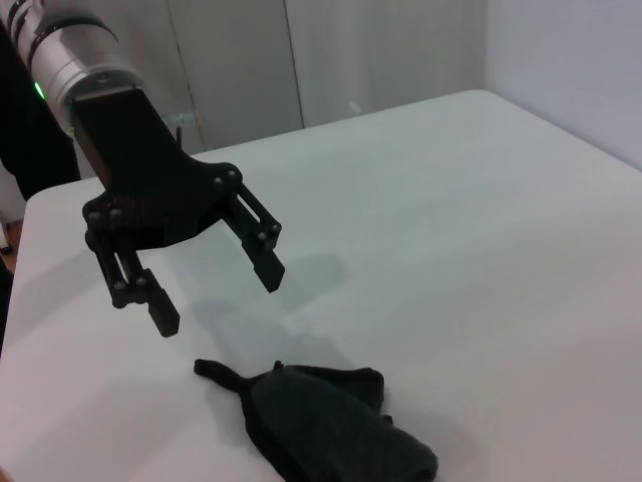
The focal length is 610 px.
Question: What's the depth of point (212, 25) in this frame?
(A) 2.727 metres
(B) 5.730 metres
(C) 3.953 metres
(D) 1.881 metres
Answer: D

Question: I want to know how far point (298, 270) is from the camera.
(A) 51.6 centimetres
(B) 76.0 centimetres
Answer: A

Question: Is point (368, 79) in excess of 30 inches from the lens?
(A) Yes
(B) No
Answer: A

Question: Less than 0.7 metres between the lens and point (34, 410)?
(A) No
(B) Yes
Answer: B

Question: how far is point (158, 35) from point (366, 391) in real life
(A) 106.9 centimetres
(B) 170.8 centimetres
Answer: B

